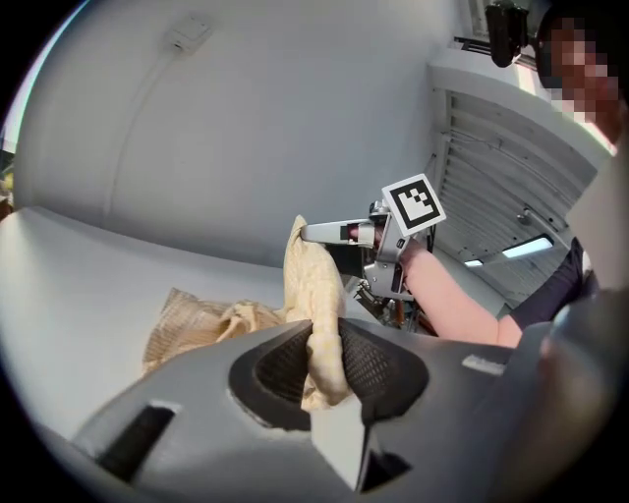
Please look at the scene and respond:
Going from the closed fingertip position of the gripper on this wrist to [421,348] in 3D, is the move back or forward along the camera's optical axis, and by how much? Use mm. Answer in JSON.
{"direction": "back", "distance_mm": 52}

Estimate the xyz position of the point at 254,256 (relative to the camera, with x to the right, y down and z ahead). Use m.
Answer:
(-0.265, 0.028, 0.585)

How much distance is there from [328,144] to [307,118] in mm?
141

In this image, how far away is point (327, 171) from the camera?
0.59 m

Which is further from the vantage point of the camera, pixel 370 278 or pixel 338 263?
pixel 338 263

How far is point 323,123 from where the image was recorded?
44.8 centimetres

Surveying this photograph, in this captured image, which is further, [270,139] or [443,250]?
[443,250]

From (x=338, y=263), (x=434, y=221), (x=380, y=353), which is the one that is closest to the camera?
(x=380, y=353)

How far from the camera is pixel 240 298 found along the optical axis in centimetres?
31.7

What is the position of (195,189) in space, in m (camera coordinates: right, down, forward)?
(-0.340, -0.169, 0.324)

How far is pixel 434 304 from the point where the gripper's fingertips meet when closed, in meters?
0.16

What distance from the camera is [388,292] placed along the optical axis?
182mm

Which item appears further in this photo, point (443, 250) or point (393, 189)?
point (443, 250)

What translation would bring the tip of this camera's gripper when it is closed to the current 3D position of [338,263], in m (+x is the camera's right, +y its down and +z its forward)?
(0.024, -0.032, 0.124)

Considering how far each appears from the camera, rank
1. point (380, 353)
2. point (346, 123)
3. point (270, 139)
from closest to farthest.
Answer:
point (380, 353) → point (270, 139) → point (346, 123)

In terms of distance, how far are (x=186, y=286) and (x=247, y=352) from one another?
30.5 centimetres

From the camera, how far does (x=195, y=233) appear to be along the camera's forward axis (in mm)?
382

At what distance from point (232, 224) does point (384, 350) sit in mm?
525

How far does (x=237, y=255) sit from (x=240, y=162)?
0.33 meters

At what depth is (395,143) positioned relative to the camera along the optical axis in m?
0.79

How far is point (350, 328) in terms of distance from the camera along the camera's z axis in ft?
0.31

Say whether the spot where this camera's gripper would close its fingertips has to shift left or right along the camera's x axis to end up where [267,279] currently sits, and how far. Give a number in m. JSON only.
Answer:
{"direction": "left", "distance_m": 0.169}

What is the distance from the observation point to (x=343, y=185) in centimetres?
70.4

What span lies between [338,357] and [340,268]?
0.15m

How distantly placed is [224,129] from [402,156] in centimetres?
115.8

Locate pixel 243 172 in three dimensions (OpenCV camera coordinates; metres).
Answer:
(-0.225, -0.235, 0.389)

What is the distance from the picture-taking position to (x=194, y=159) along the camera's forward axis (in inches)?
11.13
